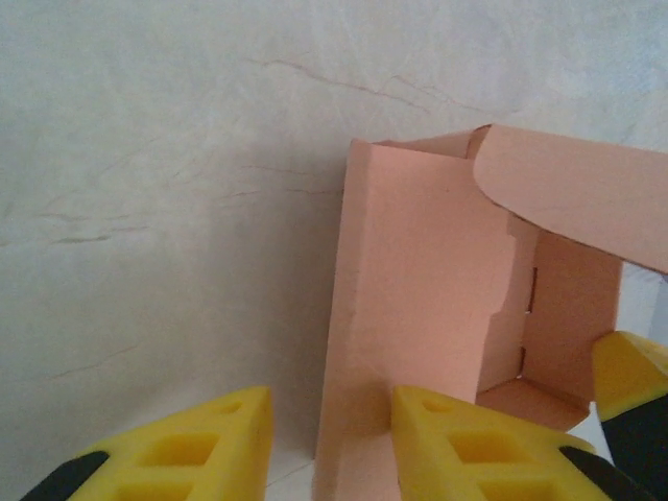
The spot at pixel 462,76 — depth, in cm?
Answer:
16 cm.
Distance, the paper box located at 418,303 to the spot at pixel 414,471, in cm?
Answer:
4 cm.
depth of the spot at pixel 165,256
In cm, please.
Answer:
9 cm.
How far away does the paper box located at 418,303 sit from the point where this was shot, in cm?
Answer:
10 cm.
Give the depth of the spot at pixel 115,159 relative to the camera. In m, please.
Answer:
0.08 m.
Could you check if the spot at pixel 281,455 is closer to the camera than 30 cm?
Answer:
Yes.
